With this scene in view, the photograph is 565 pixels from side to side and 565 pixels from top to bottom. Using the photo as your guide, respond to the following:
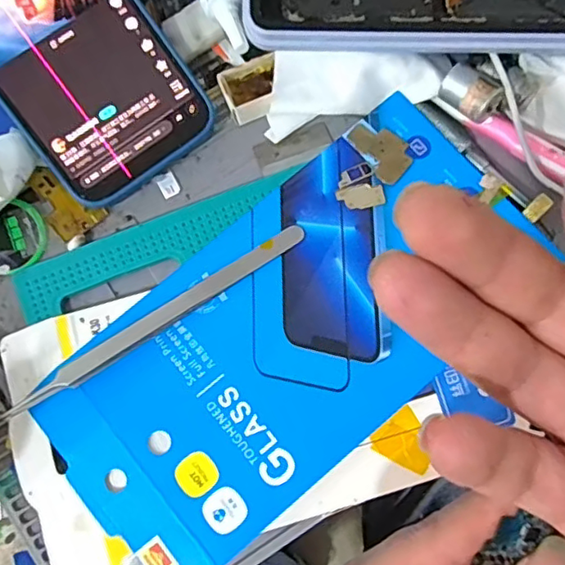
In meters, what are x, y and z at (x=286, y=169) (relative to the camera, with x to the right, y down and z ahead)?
(0.002, -0.056, 0.288)

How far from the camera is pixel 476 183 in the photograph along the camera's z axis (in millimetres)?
271

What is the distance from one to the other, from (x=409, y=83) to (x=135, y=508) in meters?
0.235

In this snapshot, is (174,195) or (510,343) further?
(174,195)

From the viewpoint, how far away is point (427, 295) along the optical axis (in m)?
0.122

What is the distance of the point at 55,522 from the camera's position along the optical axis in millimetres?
254

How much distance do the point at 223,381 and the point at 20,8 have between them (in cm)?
19.6

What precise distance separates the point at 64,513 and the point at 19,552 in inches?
1.19

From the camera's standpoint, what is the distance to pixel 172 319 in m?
0.267

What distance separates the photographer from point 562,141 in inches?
11.04

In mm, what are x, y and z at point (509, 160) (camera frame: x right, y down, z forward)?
(113, -60, 285)

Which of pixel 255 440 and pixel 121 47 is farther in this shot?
pixel 121 47

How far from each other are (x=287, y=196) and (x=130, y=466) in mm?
142

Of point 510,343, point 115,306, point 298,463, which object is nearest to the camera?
point 510,343

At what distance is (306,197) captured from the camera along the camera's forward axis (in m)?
0.275

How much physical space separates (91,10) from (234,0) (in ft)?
0.222

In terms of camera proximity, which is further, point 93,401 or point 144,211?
point 144,211

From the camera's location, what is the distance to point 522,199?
0.897ft

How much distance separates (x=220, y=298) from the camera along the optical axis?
26.7cm

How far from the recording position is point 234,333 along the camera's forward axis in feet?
0.862

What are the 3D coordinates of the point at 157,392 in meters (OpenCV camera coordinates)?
(-0.056, 0.049, 0.257)

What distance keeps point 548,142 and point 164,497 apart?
24.4cm

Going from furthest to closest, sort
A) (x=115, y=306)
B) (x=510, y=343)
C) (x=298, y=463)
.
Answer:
(x=115, y=306) → (x=298, y=463) → (x=510, y=343)
